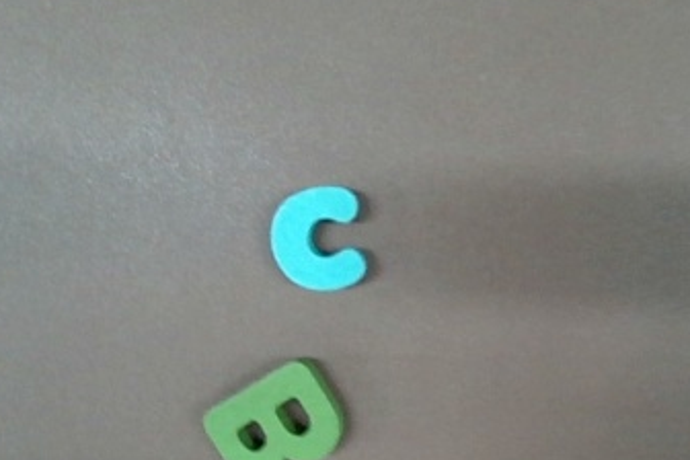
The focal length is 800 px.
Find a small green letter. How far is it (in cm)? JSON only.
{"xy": [284, 417], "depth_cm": 20.1}
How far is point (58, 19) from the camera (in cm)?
19.2
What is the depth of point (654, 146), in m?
0.189
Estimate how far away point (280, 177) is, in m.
0.195
